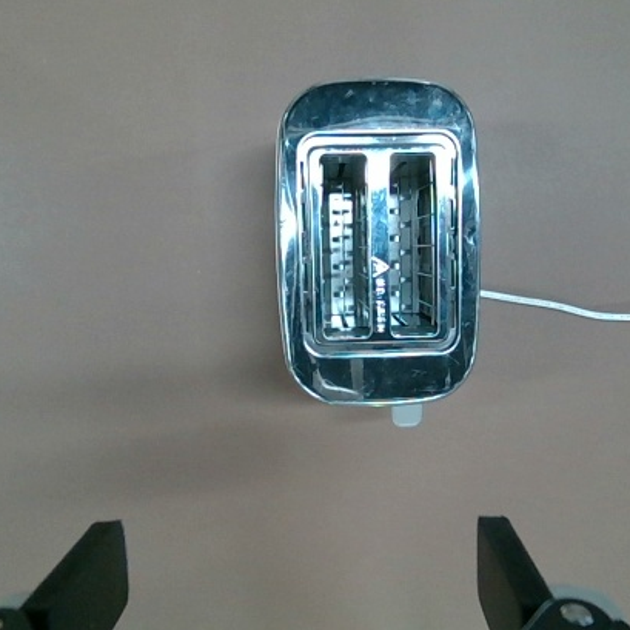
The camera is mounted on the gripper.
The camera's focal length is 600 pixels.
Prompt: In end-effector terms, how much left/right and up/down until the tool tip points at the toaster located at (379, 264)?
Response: 4.3 cm to the right and 6.2 cm up to line up with the toaster located at (379, 264).

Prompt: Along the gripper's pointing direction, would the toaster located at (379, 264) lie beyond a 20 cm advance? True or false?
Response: true

